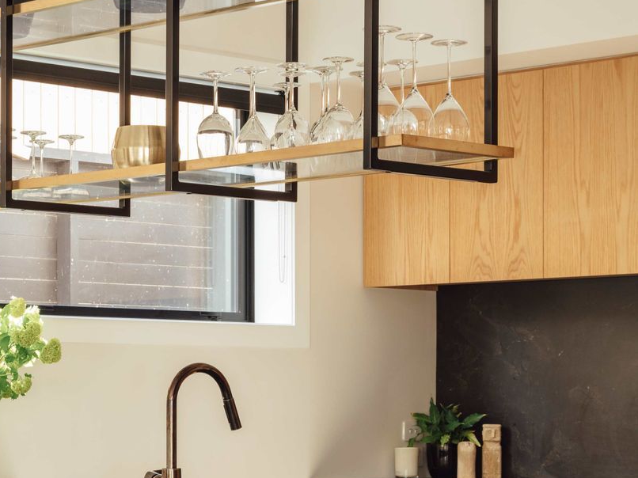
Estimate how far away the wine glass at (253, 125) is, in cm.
415.6
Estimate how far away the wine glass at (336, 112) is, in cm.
395.7
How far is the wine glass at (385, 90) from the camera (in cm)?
386.9
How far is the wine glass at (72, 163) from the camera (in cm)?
469.9
